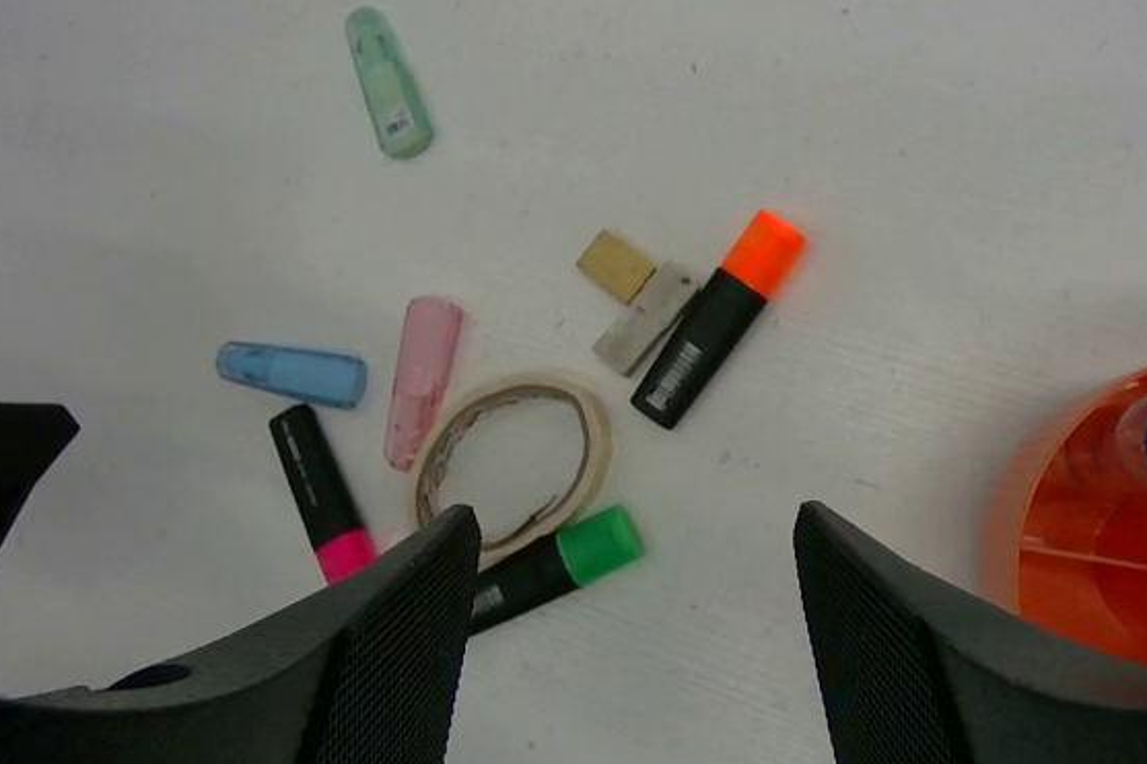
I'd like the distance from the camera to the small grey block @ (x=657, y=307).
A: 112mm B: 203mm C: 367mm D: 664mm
C

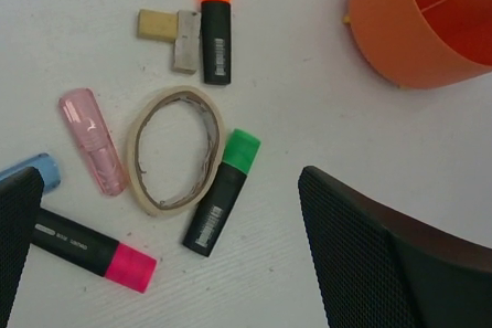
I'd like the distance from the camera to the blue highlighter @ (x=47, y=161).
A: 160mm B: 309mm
B

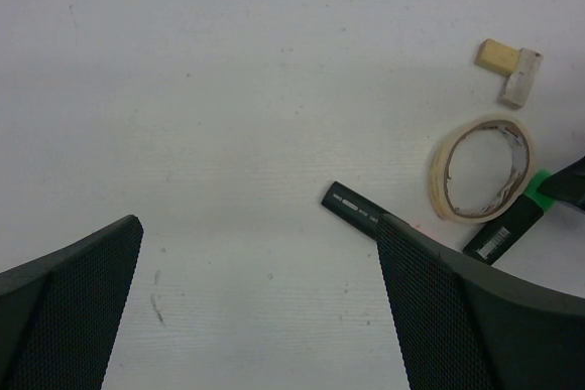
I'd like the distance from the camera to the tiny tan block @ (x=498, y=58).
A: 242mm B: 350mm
B

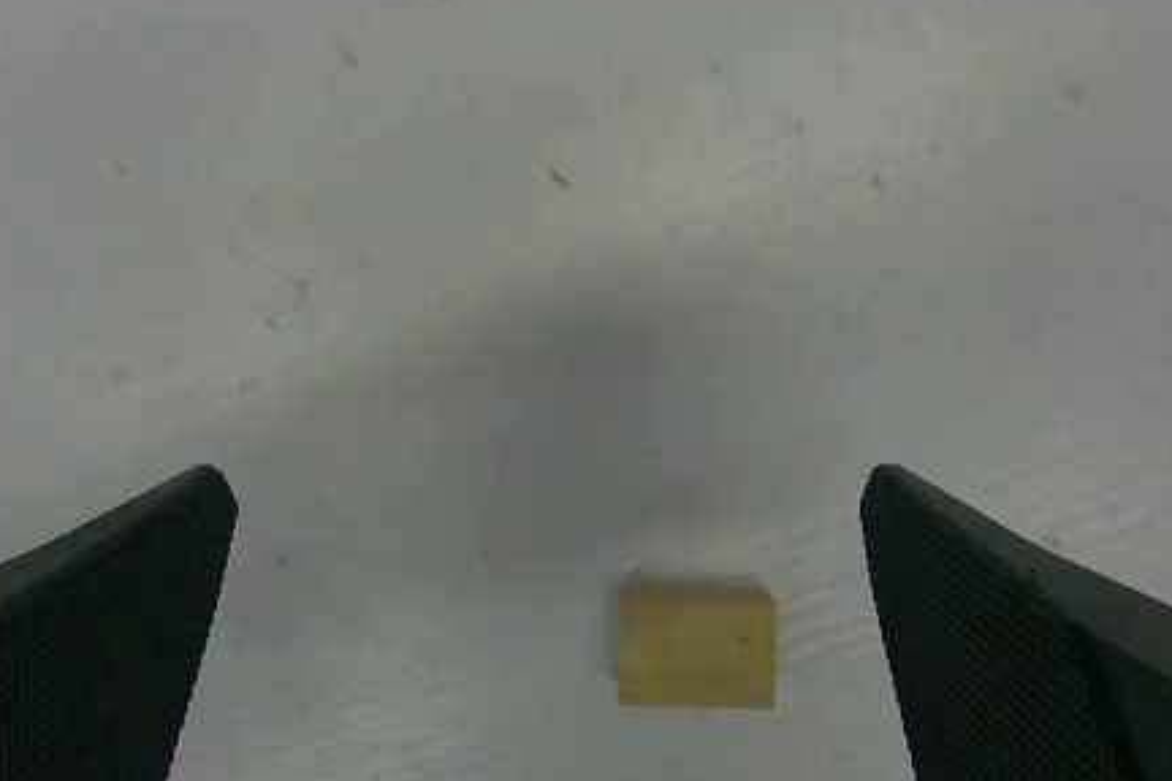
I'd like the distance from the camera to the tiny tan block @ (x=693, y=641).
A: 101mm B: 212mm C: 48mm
B

